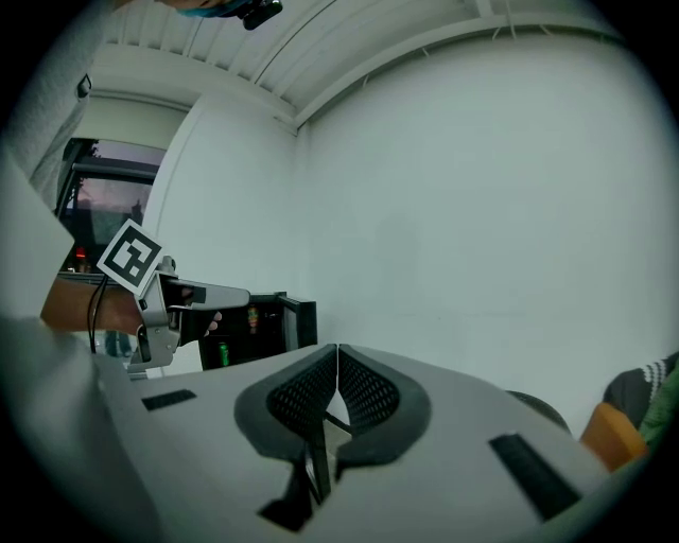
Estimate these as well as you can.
**How much farther from the viewer is point <312, 215> than point <385, 176>?
Options: 60.3 cm | 22.4 cm | 36.8 cm | 98.7 cm**
36.8 cm

**Point <318, 321> and point <289, 202>: which of them is farther from the lens?
Options: point <289, 202> | point <318, 321>**
point <289, 202>

**Which sits further from the lens, point <330, 281> or point <299, 212>?
Options: point <299, 212> | point <330, 281>**
point <299, 212>

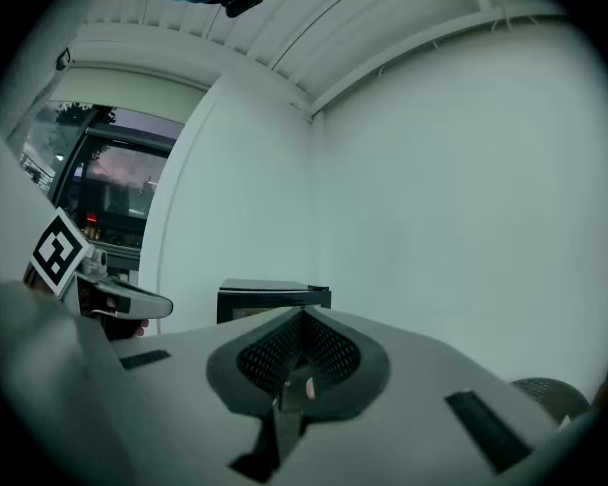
**Point <290, 191> and point <403, 194>: which of them is farther from the lens?
Options: point <403, 194> | point <290, 191>**
point <290, 191>

**Which sits further from the lens, point <326, 124> or point <288, 208>?
Options: point <326, 124> | point <288, 208>**
point <326, 124>

